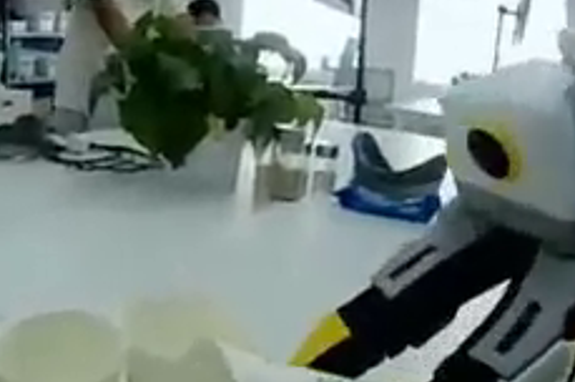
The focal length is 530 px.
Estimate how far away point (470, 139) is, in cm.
19.0
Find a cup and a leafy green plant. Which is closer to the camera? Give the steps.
Cup: pixel (59, 360), depth ≈ 26.6 cm
Leafy green plant: pixel (182, 84), depth ≈ 78.5 cm
Compare the depths: 26.6 < 78.5
Answer: cup
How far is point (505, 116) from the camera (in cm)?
17.2
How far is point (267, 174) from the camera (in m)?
0.910
